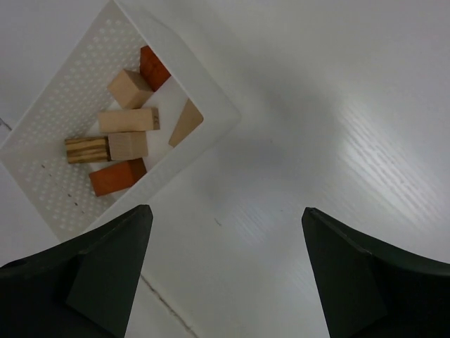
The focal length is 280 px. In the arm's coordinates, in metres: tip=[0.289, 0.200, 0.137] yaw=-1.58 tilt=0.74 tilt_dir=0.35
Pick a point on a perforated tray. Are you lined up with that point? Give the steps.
Perforated tray: pixel (49, 177)
Going straight down, the gripper lands at: (270, 169)
Error right in the image ≈ -0.231 m
Error up in the image ≈ -0.008 m
Image right, in the arm's axes = (cos(yaw), sin(yaw)) = (cos(-1.58), sin(-1.58)) = (-0.009, -1.000)
Image up, in the arm's axes = (-sin(yaw), cos(yaw)) = (1.000, -0.009)
Move = error right * image right + error up * image up = -0.231 * (-0.009, -1.000) + (-0.008) * (1.000, -0.009) = (-0.006, 0.231) m
New position = tip + move = (0.289, 0.200) + (-0.006, 0.231) = (0.283, 0.431) m
Distance to move = sqrt((-0.006)^2 + 0.231^2) = 0.231 m
Lined up (within 0.02 m)? 0.231 >= 0.02, so no
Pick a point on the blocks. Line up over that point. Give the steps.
Blocks: pixel (126, 144)
Going straight down, the gripper lands at: (270, 169)
Error right in the image ≈ -0.155 m
Error up in the image ≈ 0.026 m
Image right, in the arm's axes = (cos(yaw), sin(yaw)) = (cos(-1.58), sin(-1.58)) = (-0.009, -1.000)
Image up, in the arm's axes = (-sin(yaw), cos(yaw)) = (1.000, -0.009)
Move = error right * image right + error up * image up = -0.155 * (-0.009, -1.000) + 0.026 * (1.000, -0.009) = (0.027, 0.155) m
New position = tip + move = (0.289, 0.200) + (0.027, 0.155) = (0.316, 0.355) m
Distance to move = sqrt(0.027^2 + 0.155^2) = 0.157 m
Lined up to begin with (within 0.02 m)? 0.157 >= 0.02, so no
